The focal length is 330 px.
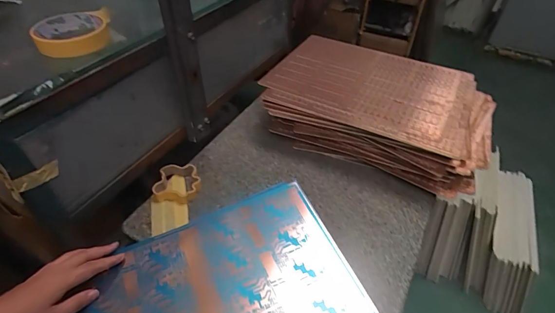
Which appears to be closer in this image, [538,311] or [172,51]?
[172,51]

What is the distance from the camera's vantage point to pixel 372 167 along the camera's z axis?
605 mm

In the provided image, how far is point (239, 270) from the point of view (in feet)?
1.50

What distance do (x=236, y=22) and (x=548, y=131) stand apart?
1642mm

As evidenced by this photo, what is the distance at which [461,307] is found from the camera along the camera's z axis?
35.78 inches

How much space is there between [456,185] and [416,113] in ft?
0.46

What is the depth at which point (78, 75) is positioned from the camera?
374 mm

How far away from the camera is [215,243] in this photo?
0.48m

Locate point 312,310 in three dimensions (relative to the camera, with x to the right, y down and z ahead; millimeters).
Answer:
(45, 195, 420)

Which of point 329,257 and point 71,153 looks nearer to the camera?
point 71,153

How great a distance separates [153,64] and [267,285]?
339 mm

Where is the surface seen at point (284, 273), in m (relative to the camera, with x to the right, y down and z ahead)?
(0.009, 0.160, 0.454)

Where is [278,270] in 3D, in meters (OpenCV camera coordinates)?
(0.002, 0.158, 0.457)

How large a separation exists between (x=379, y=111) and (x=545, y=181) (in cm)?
134.1

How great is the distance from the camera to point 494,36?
6.247 ft

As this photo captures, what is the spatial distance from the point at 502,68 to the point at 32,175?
7.199 ft

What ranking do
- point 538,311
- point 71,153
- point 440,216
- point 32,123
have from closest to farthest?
point 32,123, point 71,153, point 440,216, point 538,311

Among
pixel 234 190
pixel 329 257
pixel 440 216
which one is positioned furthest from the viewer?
pixel 440 216

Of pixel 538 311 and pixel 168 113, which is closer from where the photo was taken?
pixel 168 113

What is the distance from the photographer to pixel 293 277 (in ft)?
1.48

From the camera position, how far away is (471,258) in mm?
857

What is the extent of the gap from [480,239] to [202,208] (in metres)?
0.70

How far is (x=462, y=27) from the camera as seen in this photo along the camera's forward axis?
6.545ft
